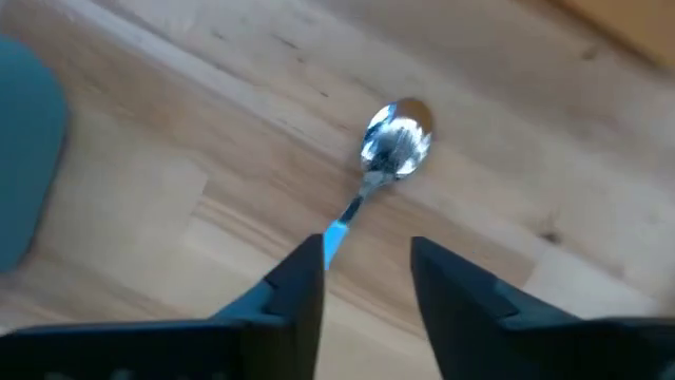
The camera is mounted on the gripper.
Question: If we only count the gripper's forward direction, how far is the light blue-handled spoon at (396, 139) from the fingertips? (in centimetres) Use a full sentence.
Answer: The light blue-handled spoon at (396, 139) lies ahead of the gripper tips, along the gripper axis, by 6.9 cm.

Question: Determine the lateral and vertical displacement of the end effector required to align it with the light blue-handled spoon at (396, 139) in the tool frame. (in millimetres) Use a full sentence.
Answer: The in-plane displacement from the gripper axis to the light blue-handled spoon at (396, 139) amounts to 15 mm to the right and 20 mm up.

